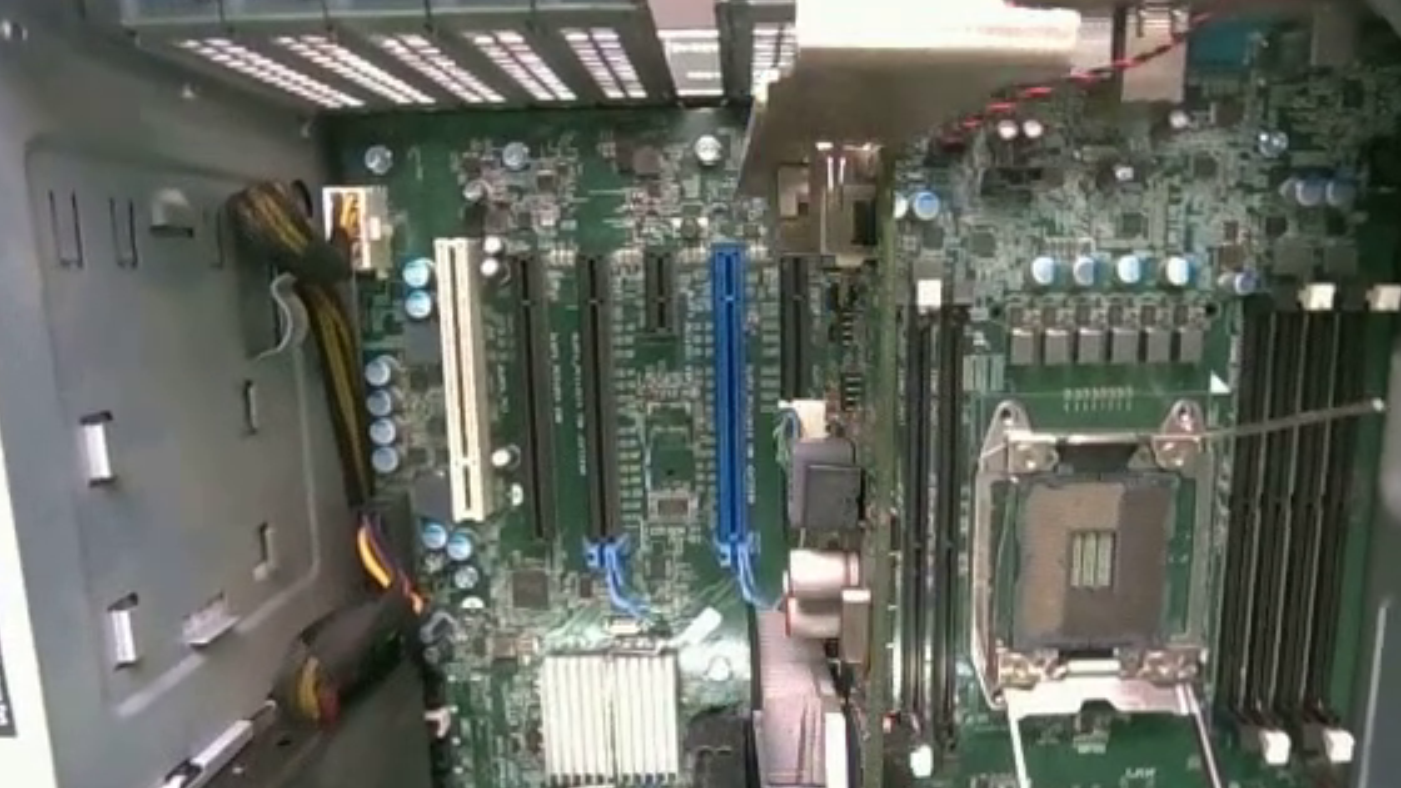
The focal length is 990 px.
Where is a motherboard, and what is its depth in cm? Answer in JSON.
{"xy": [1036, 454], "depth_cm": 30.7}
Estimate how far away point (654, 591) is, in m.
0.321
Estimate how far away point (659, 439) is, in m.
0.312
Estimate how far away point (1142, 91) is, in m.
0.266
